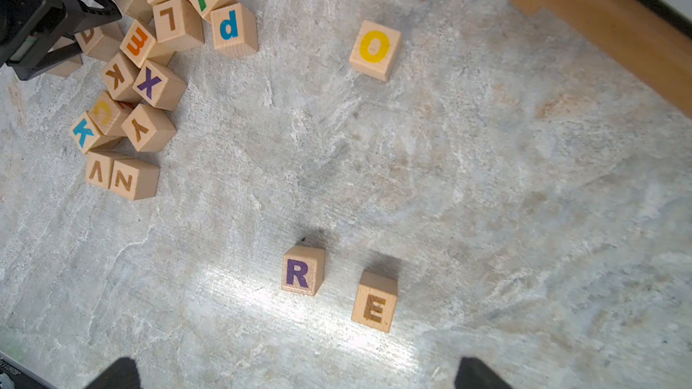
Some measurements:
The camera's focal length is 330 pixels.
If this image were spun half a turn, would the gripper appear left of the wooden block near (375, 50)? No
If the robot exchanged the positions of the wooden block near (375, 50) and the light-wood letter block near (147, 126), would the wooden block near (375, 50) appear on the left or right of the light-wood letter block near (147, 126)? Left
